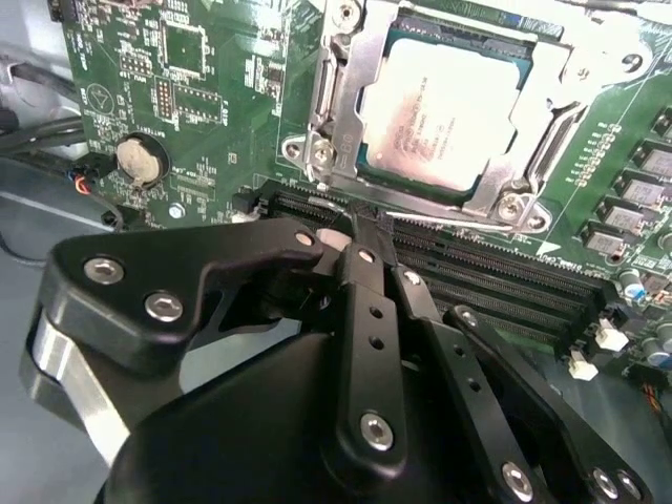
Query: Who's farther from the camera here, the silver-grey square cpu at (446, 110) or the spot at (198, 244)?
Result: The silver-grey square cpu at (446, 110).
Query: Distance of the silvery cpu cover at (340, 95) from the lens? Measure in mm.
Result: Approximately 136 mm.
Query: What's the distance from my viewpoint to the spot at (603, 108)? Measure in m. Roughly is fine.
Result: Approximately 0.12 m.
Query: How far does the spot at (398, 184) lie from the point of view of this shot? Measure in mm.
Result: Approximately 152 mm.
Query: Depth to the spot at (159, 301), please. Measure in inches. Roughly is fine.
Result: Approximately 3 in.
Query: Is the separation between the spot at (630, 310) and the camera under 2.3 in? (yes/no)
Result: No.
